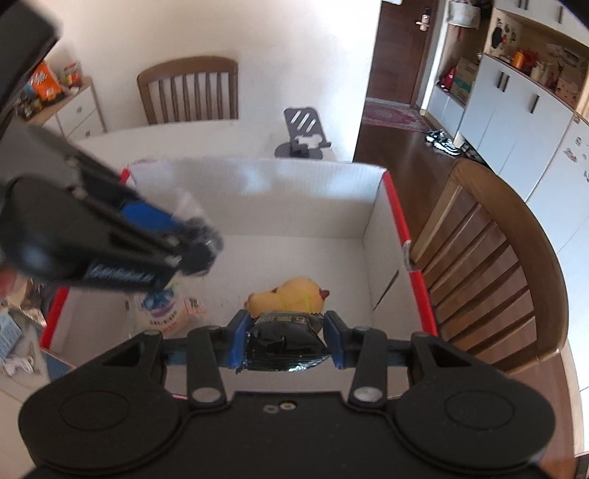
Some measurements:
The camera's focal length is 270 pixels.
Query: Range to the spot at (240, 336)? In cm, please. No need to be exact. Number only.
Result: 11
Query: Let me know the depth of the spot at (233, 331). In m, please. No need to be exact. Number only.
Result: 0.11
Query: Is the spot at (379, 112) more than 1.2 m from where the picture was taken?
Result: Yep.
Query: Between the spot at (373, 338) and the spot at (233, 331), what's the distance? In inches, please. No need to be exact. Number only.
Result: 2
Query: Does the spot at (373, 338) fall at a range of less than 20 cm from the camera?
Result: Yep.
